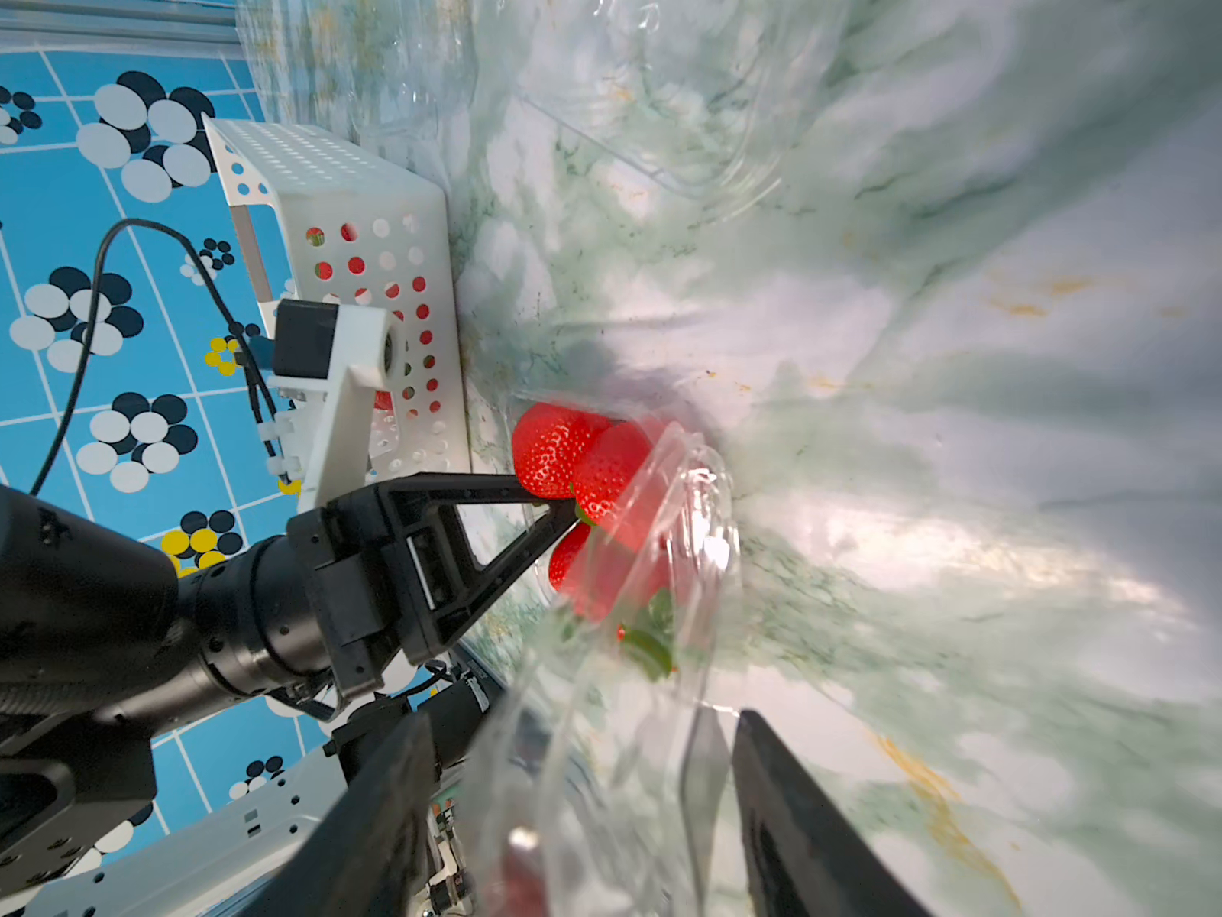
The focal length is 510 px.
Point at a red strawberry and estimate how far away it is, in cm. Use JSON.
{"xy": [557, 431], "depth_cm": 18.7}
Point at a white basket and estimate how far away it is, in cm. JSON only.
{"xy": [363, 215], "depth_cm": 24.2}
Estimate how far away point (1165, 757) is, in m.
0.09
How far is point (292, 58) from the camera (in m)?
0.40
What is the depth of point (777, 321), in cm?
12.9
